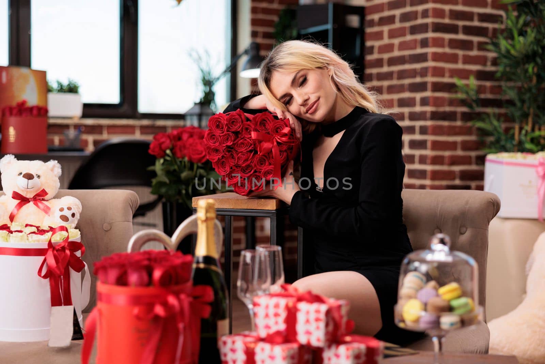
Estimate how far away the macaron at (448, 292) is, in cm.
82.5
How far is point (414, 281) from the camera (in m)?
0.836
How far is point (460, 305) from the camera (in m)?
0.824
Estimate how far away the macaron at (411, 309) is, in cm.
83.0
